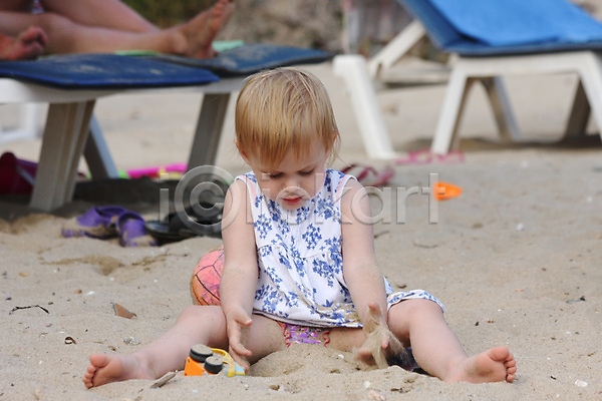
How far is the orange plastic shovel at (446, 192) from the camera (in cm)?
766.8
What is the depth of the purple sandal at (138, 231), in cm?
612.5
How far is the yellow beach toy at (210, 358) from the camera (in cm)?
326.0
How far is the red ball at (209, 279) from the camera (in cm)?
411.7
